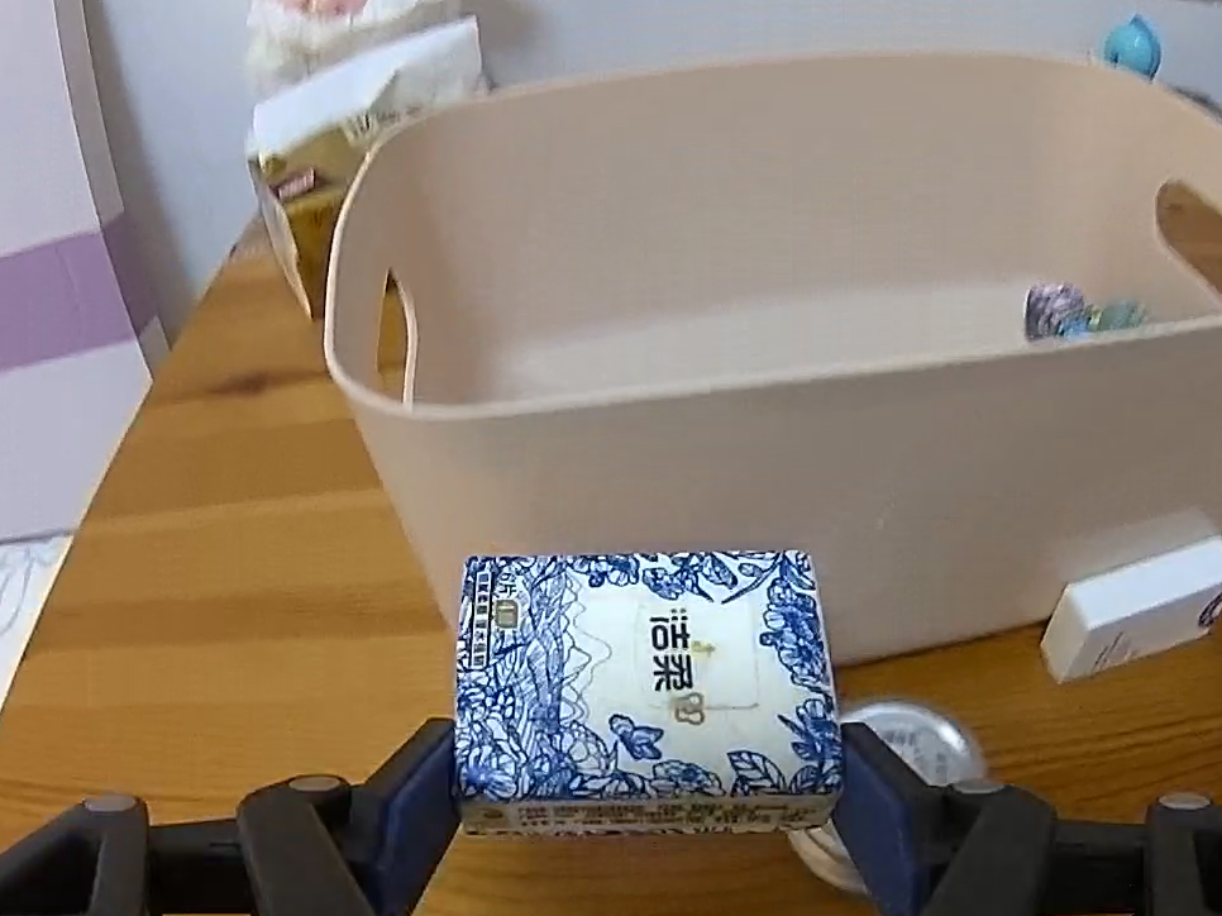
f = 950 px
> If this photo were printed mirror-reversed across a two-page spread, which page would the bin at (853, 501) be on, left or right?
Left.
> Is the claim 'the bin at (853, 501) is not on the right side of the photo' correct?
No.
